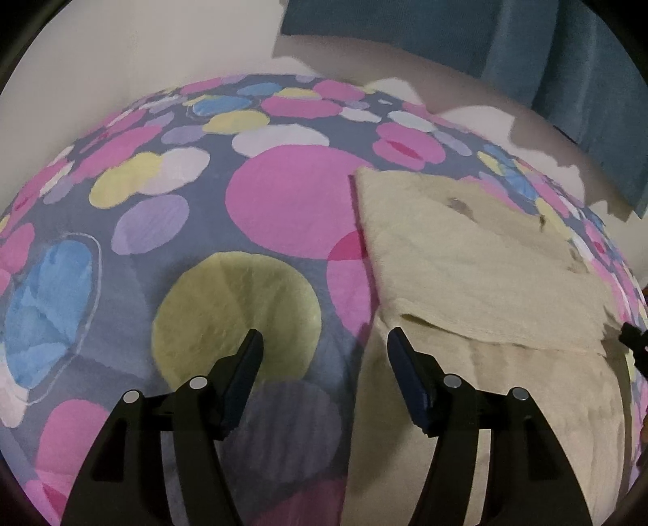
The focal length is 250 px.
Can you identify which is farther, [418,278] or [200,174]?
[200,174]

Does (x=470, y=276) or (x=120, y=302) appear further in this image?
(x=470, y=276)

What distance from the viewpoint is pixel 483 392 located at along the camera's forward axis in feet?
0.228

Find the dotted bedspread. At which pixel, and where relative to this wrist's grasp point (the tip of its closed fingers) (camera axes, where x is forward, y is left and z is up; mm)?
[283,202], offset (63, 33, 87)

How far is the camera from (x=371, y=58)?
44.7cm

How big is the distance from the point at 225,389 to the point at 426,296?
12.9 cm

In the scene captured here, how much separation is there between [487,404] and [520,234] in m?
0.271

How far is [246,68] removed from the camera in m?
0.489

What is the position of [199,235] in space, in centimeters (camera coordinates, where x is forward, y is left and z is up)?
(15.9, 8.9, 2.3)

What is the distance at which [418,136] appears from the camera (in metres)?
0.359

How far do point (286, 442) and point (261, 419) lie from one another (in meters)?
0.015

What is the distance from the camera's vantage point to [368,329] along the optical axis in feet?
0.436

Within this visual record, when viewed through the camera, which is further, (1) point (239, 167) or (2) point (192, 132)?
(2) point (192, 132)

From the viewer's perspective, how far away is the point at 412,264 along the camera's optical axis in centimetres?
16.8

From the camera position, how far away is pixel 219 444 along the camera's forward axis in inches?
3.20

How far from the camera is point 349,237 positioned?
0.590 feet

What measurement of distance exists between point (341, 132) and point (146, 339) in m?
0.336

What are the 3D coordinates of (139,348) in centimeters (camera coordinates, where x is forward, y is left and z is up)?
(10.3, 10.3, -4.5)
